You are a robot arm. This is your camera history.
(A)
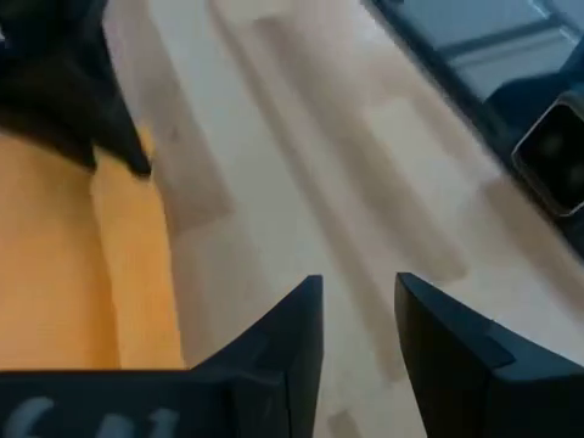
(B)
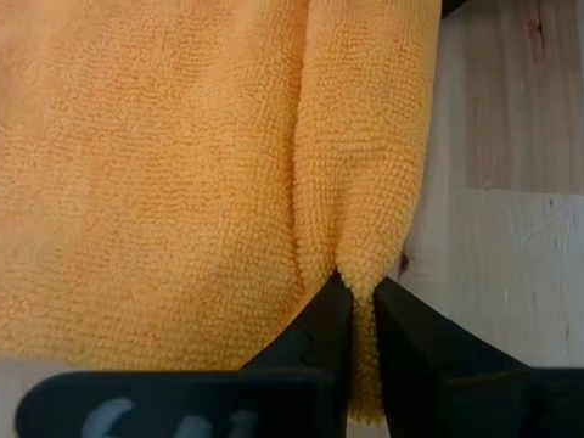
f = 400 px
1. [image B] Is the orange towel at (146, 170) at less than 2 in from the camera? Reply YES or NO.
NO
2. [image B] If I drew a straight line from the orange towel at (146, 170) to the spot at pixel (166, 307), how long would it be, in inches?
1.7
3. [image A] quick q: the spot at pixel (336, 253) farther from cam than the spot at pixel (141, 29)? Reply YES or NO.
NO
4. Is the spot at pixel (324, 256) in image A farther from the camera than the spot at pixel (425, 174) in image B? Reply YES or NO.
YES
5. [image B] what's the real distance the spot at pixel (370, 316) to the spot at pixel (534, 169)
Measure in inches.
3.0
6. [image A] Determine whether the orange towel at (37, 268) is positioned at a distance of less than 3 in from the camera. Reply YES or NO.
NO
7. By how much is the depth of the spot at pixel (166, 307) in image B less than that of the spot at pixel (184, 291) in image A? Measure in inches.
2.8
